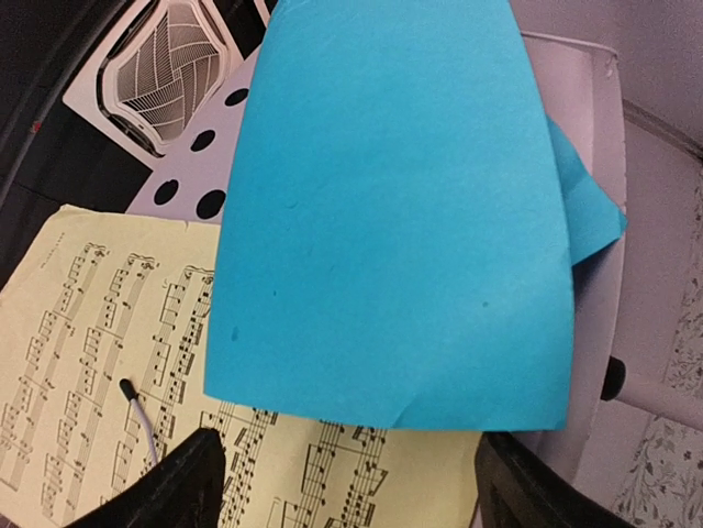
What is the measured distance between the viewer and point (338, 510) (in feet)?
0.373

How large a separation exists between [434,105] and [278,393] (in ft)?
0.292

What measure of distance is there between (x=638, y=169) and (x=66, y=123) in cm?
257.9

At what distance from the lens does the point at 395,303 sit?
3.33 inches

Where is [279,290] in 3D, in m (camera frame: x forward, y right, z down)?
(0.098, -0.018, 0.008)

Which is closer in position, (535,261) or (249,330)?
(535,261)

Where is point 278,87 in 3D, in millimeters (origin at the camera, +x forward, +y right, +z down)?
(132, -27, -66)

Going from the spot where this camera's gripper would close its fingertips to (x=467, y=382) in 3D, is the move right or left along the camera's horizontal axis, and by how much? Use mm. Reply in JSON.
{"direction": "right", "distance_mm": 24}

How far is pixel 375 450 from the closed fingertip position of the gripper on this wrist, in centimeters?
3.5

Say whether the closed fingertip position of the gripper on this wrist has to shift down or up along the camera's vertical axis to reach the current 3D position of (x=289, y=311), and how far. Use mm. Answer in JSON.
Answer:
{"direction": "up", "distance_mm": 38}

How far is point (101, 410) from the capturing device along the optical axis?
0.150 meters

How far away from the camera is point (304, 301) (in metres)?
0.094

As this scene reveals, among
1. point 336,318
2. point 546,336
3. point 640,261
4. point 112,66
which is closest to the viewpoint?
point 546,336

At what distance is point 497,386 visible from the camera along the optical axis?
7.0cm

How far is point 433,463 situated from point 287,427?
0.187ft

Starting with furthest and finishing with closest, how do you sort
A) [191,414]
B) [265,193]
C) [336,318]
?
1. [191,414]
2. [265,193]
3. [336,318]

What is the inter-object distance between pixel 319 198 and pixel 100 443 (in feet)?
0.533

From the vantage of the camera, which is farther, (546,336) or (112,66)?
(112,66)

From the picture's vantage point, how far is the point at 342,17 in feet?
0.441

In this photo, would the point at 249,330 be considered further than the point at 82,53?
No

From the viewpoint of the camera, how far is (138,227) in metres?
0.196

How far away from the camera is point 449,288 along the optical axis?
0.264ft

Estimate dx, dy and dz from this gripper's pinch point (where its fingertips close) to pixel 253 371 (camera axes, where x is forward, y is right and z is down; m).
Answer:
(0.000, -0.026, -0.022)

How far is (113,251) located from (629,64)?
0.864m

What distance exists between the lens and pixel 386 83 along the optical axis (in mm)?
110

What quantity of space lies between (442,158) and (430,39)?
52 millimetres

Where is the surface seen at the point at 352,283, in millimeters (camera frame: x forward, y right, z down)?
(91, 1, 6)
